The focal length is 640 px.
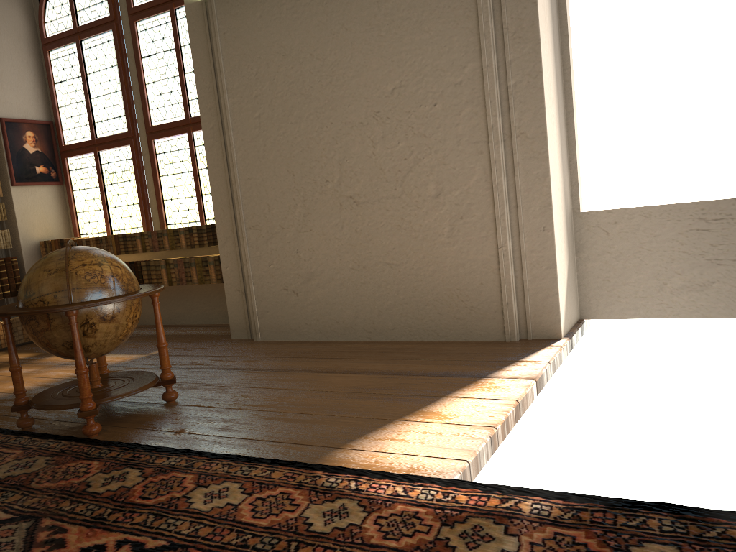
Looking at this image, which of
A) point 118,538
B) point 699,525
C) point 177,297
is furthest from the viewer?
point 177,297

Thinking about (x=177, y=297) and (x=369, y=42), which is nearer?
(x=369, y=42)

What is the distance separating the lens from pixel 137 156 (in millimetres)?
9360

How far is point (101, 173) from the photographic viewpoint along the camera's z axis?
981 cm

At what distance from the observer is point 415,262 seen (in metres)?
6.51

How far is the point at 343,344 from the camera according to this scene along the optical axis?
6.88m

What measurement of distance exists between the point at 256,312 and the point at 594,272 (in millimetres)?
3830

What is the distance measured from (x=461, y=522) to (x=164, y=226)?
24.9 feet

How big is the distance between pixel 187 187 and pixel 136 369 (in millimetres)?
3212

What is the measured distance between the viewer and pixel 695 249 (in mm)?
6189

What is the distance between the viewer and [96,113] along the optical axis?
9652 millimetres

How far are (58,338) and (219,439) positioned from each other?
150 cm

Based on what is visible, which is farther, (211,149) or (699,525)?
(211,149)

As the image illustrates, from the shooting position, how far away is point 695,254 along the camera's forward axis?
20.3 ft

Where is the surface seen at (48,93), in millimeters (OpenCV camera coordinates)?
(-5061, -3100, 10096)

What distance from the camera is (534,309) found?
6.10 metres

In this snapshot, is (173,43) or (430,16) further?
(173,43)

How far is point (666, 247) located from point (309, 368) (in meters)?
3.71

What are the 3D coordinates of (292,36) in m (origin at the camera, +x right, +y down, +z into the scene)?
(-0.80, -2.67, 6.74)

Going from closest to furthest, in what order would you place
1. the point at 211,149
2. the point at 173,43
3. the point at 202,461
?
the point at 202,461
the point at 211,149
the point at 173,43

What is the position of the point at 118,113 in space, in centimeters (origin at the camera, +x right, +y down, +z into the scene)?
(-370, -260, 944)

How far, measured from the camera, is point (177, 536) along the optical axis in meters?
2.96

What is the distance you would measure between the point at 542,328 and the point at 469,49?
271 centimetres
